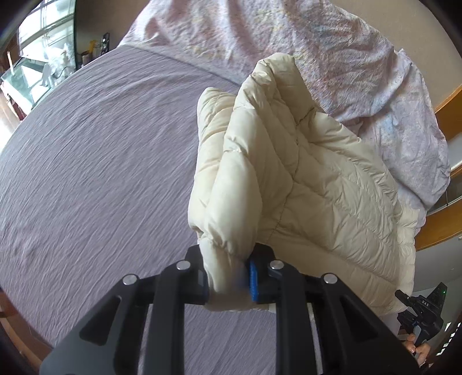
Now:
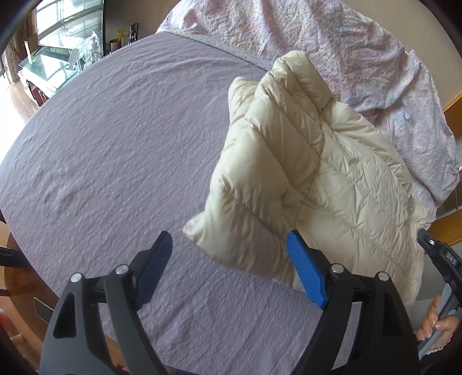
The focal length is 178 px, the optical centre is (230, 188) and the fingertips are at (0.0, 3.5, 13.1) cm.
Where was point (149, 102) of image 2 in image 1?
[93, 142]
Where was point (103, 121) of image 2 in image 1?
[50, 169]
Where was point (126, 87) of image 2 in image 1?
[72, 125]
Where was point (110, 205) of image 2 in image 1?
[64, 263]
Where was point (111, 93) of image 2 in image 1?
[59, 132]
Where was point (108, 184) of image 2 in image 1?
[60, 242]
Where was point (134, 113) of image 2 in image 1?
[77, 158]
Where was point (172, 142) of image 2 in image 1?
[114, 193]
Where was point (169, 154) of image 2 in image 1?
[111, 208]
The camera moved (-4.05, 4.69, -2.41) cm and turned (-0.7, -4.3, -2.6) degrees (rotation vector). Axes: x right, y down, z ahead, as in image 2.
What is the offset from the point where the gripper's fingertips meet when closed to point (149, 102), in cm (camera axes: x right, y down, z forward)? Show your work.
Match in image 1: (93, 142)
Lens distortion: too large to triangulate
Estimated depth ≈ 18.7 cm
Right of the camera ≈ -10.1 cm
Down from the camera ≈ -10.8 cm
From the fingertips = (right, down, depth) − fingertips = (-10.1, -10.8, 18.7) − (0.0, 3.5, 13.1) = (-10.1, -14.3, 5.6) cm
If I closed now, would that point be between the fingertips? no
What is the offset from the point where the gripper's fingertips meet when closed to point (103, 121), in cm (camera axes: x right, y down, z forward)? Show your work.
Match in image 1: (50, 169)
Lens distortion: too large to triangulate
Estimated depth ≈ 15.8 cm
Right of the camera ≈ -14.9 cm
Down from the camera ≈ -7.9 cm
From the fingertips = (right, down, depth) − fingertips = (-14.9, -7.9, 15.8) − (0.0, 3.5, 13.1) = (-14.9, -11.4, 2.7) cm
If I closed now, would that point be between the fingertips? no
